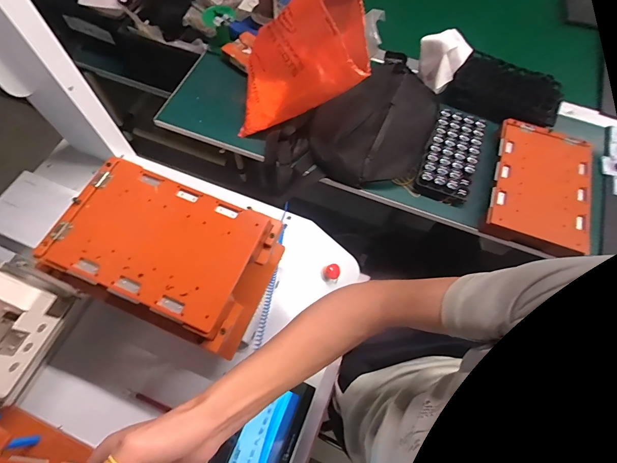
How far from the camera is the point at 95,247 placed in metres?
0.444

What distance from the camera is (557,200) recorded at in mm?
637

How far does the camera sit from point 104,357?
0.560m

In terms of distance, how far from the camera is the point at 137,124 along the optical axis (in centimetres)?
156.0

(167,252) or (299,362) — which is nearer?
(299,362)

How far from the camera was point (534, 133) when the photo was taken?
0.692 meters

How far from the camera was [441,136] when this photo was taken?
686 mm

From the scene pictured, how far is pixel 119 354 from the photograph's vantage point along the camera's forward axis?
0.562 meters

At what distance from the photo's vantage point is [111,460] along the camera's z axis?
28.1cm

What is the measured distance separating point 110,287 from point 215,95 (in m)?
0.480

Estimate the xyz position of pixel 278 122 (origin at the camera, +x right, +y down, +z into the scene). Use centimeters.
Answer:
(-5.7, -21.2, 68.6)

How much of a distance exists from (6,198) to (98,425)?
42.9cm

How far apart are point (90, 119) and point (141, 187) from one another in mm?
203

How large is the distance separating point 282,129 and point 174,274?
0.374 m

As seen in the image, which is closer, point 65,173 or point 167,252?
point 167,252

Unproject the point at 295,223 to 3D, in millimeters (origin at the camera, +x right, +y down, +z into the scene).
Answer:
(-24, -16, 661)

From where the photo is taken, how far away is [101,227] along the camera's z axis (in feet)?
1.492

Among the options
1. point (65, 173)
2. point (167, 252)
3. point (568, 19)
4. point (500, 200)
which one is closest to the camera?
point (167, 252)

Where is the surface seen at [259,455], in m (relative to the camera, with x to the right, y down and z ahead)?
(-0.076, 0.347, 0.551)

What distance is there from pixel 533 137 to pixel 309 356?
61.4cm

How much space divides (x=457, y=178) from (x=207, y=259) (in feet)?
1.546

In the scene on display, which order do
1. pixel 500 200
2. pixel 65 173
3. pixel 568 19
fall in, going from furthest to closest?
1. pixel 568 19
2. pixel 65 173
3. pixel 500 200

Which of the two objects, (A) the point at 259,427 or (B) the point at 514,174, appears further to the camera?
(B) the point at 514,174
